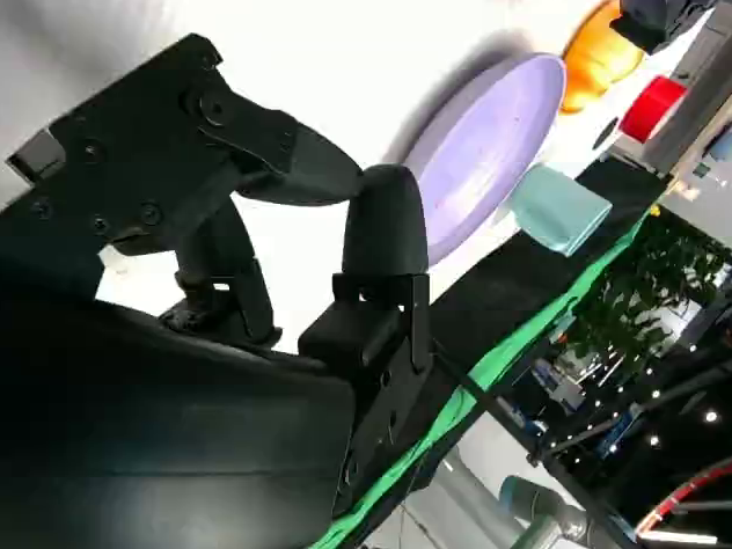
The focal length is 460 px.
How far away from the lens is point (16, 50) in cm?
12.2

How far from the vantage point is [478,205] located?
1.431 feet

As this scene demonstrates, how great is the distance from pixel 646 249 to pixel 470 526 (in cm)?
325.9

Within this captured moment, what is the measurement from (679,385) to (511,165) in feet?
18.389

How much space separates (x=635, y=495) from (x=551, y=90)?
19.267ft

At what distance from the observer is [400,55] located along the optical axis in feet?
0.753

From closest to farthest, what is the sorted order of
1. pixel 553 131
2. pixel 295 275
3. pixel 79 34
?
pixel 79 34 < pixel 295 275 < pixel 553 131

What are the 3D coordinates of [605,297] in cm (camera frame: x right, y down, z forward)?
(217.6, 20.6, 411.7)

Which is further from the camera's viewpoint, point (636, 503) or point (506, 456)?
point (636, 503)

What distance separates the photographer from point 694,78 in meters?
1.758

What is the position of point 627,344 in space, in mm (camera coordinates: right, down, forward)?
(2348, 631, 4057)

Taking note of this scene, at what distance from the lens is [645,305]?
3953 mm

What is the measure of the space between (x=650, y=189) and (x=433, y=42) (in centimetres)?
109.2

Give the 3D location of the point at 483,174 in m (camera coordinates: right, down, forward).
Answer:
(0.107, -0.092, 0.416)

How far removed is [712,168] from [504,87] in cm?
233.2

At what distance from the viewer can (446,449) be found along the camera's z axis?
124.9cm

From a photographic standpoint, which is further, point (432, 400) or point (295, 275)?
point (432, 400)

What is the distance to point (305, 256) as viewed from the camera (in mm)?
302

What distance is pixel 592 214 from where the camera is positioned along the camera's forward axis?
1.656ft

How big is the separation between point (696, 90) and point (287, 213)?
2142 mm

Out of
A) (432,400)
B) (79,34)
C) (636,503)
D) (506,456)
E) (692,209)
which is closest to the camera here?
(79,34)

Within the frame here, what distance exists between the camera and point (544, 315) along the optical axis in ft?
3.340

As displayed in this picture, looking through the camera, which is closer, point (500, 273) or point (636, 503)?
point (500, 273)
